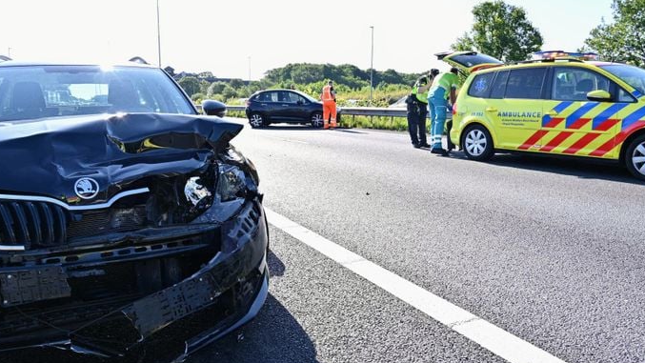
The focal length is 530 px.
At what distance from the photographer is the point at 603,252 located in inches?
167

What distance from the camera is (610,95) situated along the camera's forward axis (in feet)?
25.6

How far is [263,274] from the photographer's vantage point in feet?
8.91

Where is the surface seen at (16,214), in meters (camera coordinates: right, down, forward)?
(-1.18, 0.13, 2.01)

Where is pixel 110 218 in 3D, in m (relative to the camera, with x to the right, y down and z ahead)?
(-0.87, 0.15, 2.16)

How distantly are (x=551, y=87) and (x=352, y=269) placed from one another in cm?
629

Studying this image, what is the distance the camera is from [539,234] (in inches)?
188

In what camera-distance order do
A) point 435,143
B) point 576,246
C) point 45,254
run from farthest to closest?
1. point 435,143
2. point 576,246
3. point 45,254

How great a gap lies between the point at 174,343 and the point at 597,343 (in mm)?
2092

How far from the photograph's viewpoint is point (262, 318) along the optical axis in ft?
9.77

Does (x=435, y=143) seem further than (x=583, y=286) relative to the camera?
Yes

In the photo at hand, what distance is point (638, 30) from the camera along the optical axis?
2031 inches

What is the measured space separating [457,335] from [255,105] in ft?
59.6

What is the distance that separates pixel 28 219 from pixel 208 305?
0.79 metres

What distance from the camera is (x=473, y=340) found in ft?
8.93

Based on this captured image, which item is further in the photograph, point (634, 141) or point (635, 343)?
point (634, 141)

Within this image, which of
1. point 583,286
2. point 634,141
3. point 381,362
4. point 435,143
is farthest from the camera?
point 435,143

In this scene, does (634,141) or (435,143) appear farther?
(435,143)

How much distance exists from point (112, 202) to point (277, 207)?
3705mm

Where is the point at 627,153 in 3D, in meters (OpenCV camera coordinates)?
(4.34, -0.39, 7.70)

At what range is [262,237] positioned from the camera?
265 centimetres

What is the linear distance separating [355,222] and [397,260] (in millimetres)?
1229

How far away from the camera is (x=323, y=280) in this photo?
359 centimetres
